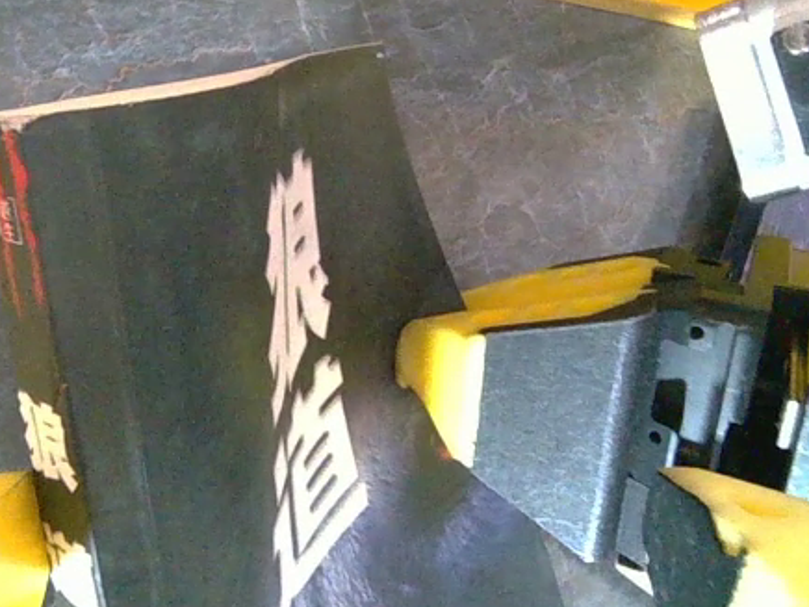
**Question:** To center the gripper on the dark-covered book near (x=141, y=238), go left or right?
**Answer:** left

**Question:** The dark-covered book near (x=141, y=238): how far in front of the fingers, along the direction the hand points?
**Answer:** ~1.3 cm

